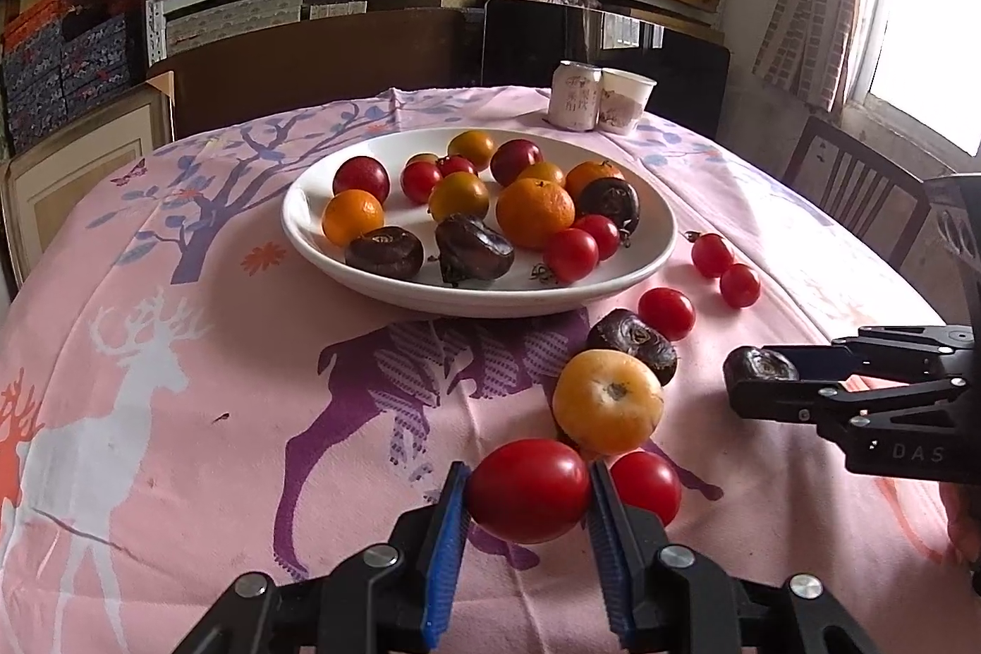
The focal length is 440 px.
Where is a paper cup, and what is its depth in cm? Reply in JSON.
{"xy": [625, 93], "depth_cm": 46.8}
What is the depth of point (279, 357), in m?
0.187
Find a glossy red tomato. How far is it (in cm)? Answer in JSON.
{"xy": [664, 307], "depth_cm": 21.8}
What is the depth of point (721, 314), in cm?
26.0
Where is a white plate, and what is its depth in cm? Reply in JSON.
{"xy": [511, 297], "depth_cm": 18.0}
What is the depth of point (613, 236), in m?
0.247
